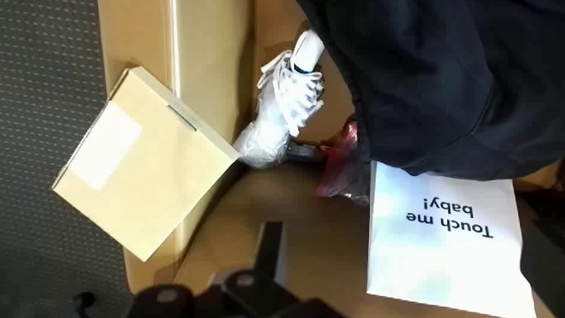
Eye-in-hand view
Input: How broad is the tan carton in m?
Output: 0.160
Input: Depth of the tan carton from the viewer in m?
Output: 0.563
